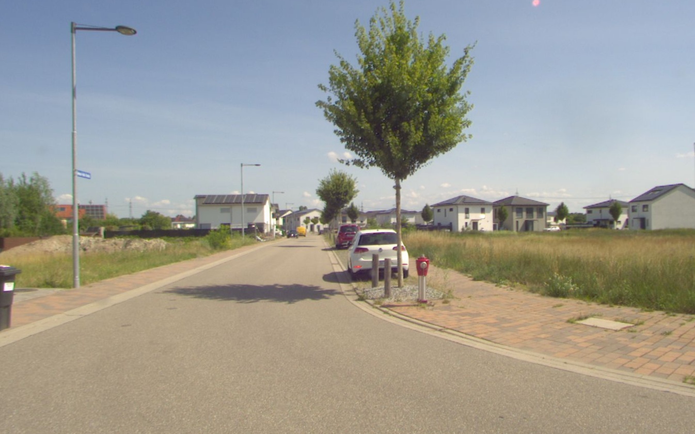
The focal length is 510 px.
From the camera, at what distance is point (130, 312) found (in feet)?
30.8

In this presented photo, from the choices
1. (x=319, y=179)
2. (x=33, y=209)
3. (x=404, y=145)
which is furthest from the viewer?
(x=33, y=209)

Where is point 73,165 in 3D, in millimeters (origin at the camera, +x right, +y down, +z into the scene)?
(-6853, -1234, 12845)

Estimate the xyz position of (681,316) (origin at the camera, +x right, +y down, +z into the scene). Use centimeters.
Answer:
(540, 155, 808)

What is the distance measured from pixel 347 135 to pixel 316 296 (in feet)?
12.1

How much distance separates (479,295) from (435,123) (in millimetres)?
3795

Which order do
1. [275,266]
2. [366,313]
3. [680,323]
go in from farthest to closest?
[275,266] > [366,313] > [680,323]

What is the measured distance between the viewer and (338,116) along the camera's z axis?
39.1ft

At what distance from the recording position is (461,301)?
10629 mm

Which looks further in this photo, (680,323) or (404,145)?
(404,145)

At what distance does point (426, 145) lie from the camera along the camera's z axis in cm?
1166

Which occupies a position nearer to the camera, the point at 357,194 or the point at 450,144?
the point at 450,144

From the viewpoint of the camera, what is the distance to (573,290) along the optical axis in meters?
10.2

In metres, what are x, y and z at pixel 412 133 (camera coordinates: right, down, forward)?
(1.42, -1.73, 10.92)

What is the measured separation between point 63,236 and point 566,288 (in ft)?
199

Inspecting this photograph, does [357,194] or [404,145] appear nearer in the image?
[404,145]

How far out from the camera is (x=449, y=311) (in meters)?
9.39

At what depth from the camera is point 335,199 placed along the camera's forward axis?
4046cm

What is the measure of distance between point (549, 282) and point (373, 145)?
5140 mm

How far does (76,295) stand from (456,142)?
946 centimetres

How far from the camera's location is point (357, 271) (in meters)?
14.9

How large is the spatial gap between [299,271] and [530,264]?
8072 mm

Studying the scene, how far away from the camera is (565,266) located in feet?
43.0
